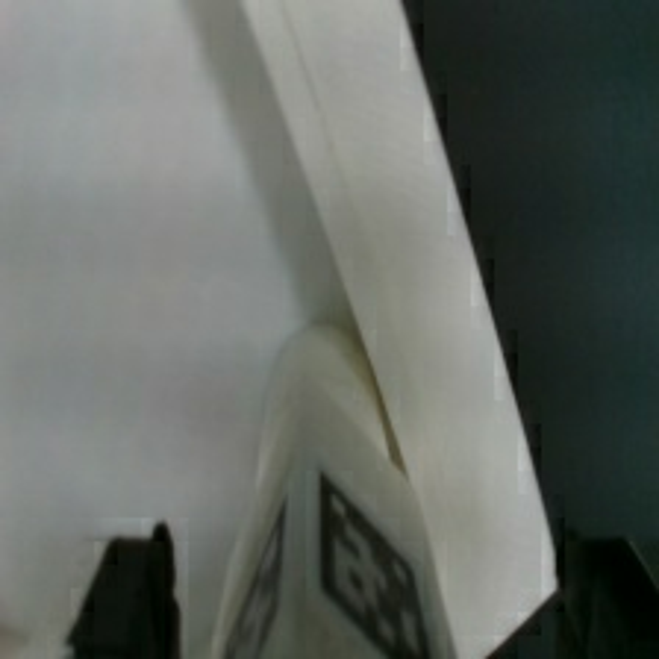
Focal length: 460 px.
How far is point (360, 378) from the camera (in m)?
0.12
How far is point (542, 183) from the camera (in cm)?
12.9
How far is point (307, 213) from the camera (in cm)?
12.6
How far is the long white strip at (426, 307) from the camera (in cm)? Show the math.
True size ≈ 2.7 cm
Edges: (361, 329), (481, 289)
Size in the image = √((481 − 361)² + (329 − 289)²) = 126 px
Distance = focal length × true size ÷ size in the image = 460 × 2.7 ÷ 126 = 9.9 cm
